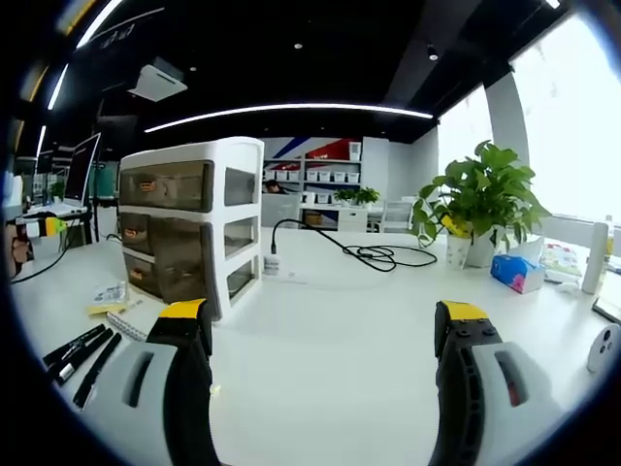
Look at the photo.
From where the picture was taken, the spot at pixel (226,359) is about 15.9 cm away.
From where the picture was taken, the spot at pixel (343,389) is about 13.6 cm away.
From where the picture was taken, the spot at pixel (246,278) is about 33.6 cm away.
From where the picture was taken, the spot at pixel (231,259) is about 25.1 cm away.
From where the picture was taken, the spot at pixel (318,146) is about 511.9 cm away.
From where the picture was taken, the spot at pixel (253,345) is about 19.3 cm away.
